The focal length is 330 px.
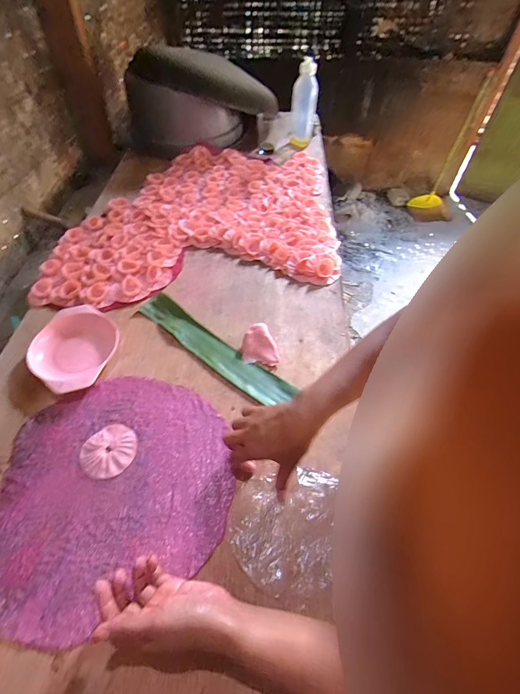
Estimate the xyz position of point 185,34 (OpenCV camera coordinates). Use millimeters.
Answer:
(-446, -1878, 2002)

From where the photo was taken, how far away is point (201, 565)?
407 millimetres

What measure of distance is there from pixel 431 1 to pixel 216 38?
1.259 meters

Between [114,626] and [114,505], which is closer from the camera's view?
[114,626]

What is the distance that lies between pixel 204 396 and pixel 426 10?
8.929 ft

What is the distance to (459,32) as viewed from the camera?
1.870 metres

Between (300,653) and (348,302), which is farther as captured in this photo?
(348,302)

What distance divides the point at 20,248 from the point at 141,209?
13.47 inches

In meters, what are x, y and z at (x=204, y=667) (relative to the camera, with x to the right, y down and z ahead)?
(-0.059, 0.340, 0.352)

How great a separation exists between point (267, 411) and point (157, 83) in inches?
43.63

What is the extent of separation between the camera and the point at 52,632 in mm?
368

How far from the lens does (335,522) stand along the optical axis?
44.1 cm

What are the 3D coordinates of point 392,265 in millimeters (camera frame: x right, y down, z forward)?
(894, -552, 2244)

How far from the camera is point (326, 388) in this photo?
42.3 cm

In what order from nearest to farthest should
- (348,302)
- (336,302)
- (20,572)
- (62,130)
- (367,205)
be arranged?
(20,572) → (336,302) → (62,130) → (348,302) → (367,205)

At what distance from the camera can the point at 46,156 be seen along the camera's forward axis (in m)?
0.975

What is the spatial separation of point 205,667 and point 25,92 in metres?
1.268

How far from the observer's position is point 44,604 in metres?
0.384

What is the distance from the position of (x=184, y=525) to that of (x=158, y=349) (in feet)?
1.005

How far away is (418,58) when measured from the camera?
1.769 m

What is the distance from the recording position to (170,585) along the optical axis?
0.384 m

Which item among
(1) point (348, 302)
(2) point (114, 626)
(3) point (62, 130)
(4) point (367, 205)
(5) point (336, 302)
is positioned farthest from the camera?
(4) point (367, 205)

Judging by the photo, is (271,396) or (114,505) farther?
(271,396)
